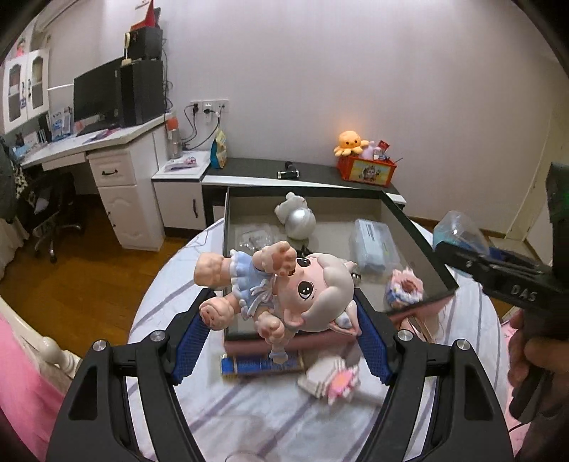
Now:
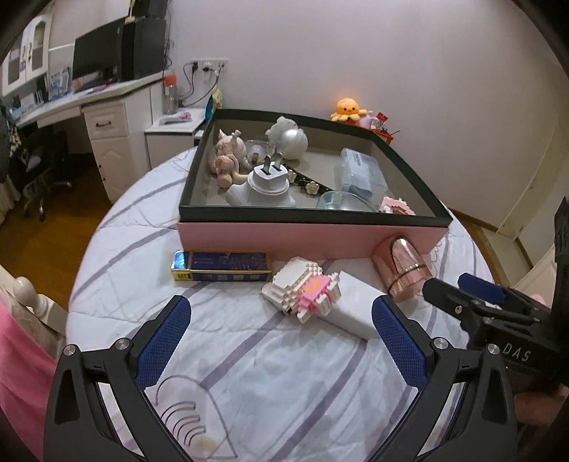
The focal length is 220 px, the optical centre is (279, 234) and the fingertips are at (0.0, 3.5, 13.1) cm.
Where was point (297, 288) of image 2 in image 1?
[327, 383]
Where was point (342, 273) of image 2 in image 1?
[361, 361]
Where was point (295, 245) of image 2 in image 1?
[321, 343]
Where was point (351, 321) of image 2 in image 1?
[369, 398]
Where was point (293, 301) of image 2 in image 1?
[323, 391]
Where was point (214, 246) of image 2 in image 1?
[254, 353]
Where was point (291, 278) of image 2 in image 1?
[321, 375]
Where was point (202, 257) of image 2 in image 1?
[245, 360]
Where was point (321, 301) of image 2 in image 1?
[346, 394]
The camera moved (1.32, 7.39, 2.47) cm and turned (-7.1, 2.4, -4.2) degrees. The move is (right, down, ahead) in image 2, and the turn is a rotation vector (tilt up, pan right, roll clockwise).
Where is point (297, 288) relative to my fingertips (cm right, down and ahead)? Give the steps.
In image 1: (327, 383)
Lens distortion: too large to triangulate
Depth ≈ 14.6 cm
Right of the camera = (x - centre x) × depth / focal length = (297 - 279) × 14.6 / 220 = 1.2 cm
Down from the camera = (y - centre y) × depth / focal length = (288 - 234) × 14.6 / 220 = 3.6 cm
From the fingertips = (right, down, depth) - fingertips = (1.2, 3.6, 14.6) - (0.0, 3.5, 13.1) = (1.2, 0.1, 1.5) cm
Between the fingers? maybe
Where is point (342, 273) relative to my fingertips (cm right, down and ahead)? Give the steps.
In image 1: (361, 361)
Lens distortion: too large to triangulate
Depth ≈ 17.2 cm
Right of the camera ≈ 5.1 cm
Down from the camera ≈ 3.2 cm
From the fingertips = (right, down, depth) - fingertips = (5.1, 3.2, 17.2) - (0.0, 3.5, 13.1) = (5.1, -0.3, 4.1) cm
Between the fingers? no
